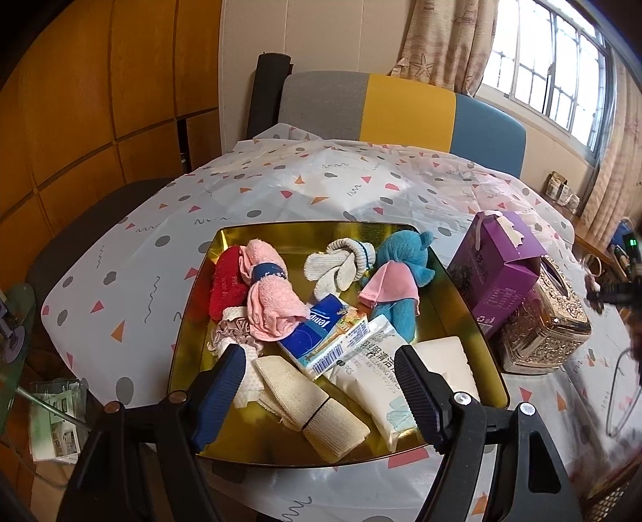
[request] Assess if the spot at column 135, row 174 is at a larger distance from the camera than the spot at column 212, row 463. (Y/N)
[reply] Y
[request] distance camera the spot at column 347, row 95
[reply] 816 millimeters from the camera.
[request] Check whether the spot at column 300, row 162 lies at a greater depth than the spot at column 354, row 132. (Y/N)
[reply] N
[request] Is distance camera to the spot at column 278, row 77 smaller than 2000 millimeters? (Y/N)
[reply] Y
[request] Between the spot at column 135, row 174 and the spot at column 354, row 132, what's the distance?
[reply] Best guess: 954 millimeters.
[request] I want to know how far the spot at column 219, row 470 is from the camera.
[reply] Maybe 150 millimeters.
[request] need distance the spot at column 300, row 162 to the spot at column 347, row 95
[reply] Roughly 564 millimeters in a straight line.
